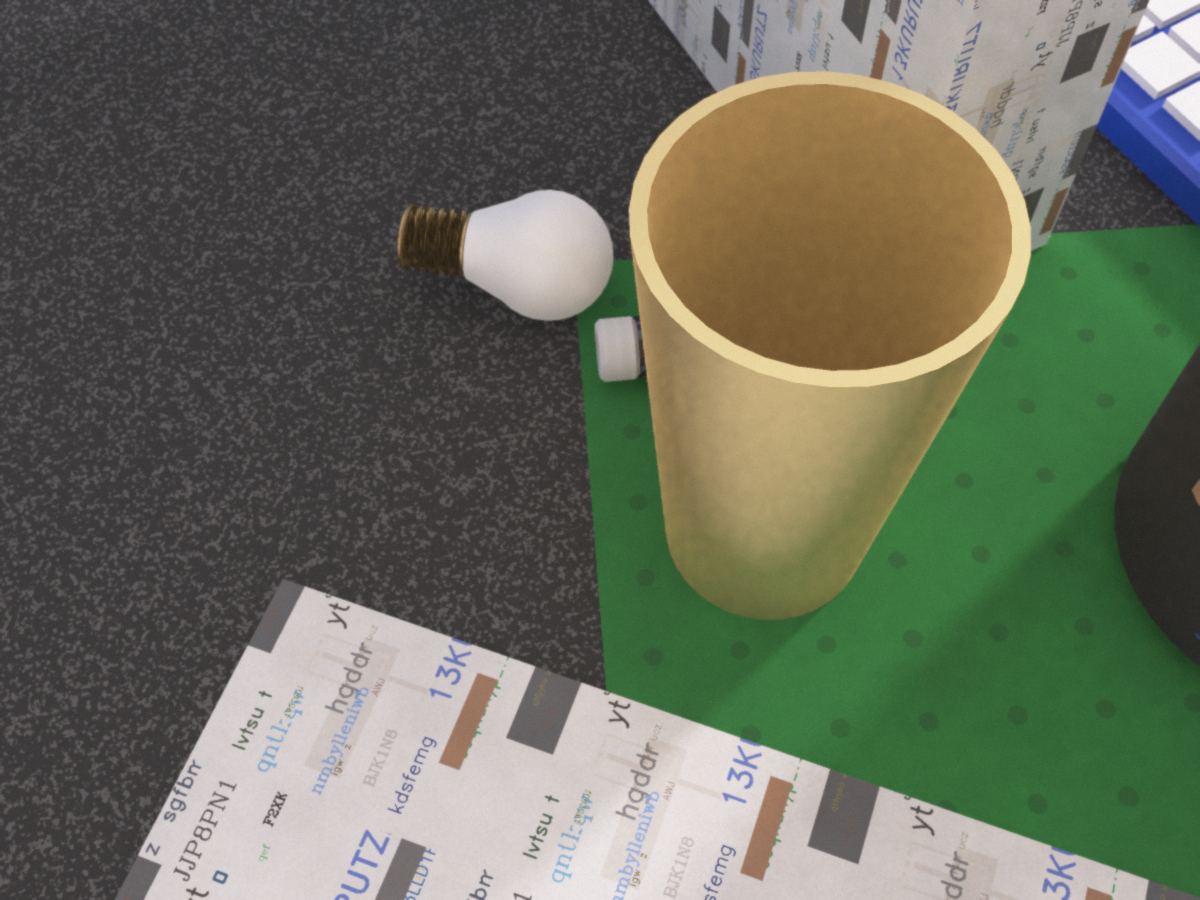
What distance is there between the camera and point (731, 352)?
224 millimetres

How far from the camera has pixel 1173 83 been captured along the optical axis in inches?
15.07

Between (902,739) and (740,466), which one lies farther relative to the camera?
(902,739)

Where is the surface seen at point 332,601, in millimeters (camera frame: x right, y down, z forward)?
(-61, 35, 328)

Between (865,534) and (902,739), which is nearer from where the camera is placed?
(865,534)

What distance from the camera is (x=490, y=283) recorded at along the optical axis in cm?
35.1

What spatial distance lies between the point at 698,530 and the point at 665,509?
0.063ft

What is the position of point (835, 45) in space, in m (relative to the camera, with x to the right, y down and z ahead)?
(0.055, -0.094, 0.331)

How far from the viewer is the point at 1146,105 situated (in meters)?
0.38

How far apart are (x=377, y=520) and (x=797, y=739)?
0.360ft

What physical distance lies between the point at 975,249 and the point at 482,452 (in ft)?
0.46

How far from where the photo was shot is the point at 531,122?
400 millimetres

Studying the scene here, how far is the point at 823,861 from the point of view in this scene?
29.8cm

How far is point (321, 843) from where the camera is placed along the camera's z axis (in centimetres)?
30.0

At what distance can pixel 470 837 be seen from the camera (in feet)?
0.99

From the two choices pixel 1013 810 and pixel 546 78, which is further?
pixel 546 78

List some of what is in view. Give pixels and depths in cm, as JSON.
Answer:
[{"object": "cup", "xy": [813, 278], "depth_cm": 29.3}]

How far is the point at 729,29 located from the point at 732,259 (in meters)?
0.12
